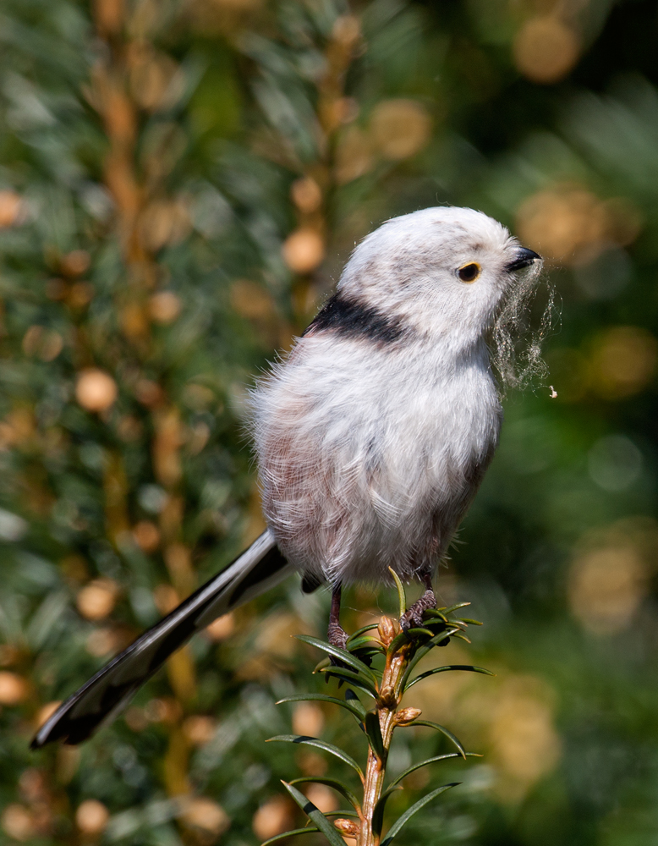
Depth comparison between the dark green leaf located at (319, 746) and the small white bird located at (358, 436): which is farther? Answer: the small white bird
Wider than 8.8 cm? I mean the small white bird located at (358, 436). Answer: no
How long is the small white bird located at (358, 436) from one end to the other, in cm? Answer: 15 cm
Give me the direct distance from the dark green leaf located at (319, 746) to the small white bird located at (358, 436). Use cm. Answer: 9 cm
